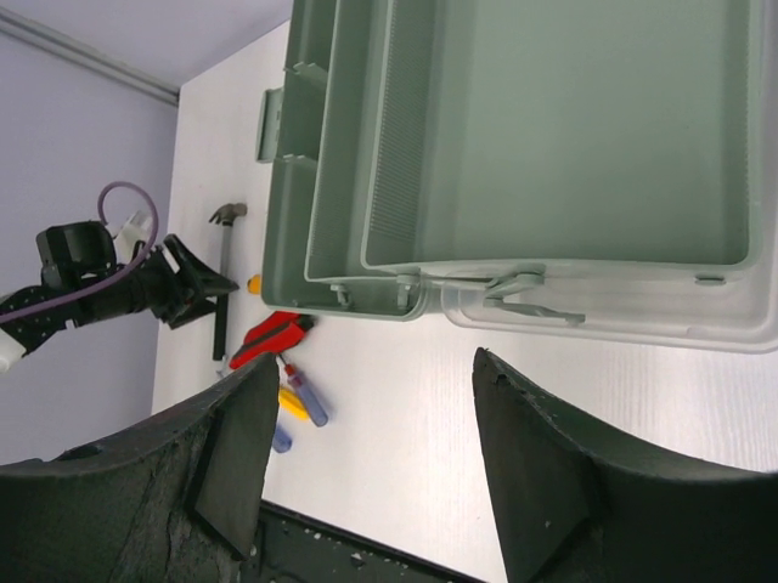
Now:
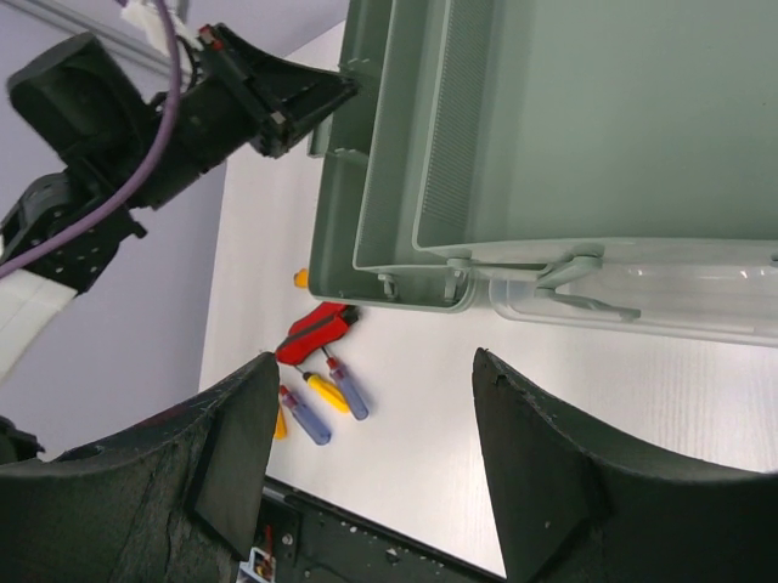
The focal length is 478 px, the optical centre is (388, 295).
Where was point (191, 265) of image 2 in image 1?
hidden
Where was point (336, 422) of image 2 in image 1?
[295, 429]
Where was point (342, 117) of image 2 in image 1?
[289, 122]
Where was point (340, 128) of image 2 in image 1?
[288, 133]
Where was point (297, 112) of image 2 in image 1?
moved
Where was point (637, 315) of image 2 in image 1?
[582, 319]
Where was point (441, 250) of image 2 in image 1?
[390, 268]
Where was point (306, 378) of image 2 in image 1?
hidden
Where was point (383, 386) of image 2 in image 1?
[341, 392]
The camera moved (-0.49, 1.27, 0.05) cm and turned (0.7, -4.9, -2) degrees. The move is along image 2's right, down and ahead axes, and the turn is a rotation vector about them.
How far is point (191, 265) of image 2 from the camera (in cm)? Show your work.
Same point in image 1: hidden, so can't triangulate
Depth by eye ≈ 95.8 cm
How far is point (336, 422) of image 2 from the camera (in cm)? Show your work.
Same point in image 1: (295, 429)
Lens distortion: small
With the camera's turn undone = (295, 429) rotated by (-0.7, 4.9, 2) degrees = (332, 431)
Shift in y = 431 − 422 = 9 px, too small to triangulate
Depth by eye ≈ 61.6 cm
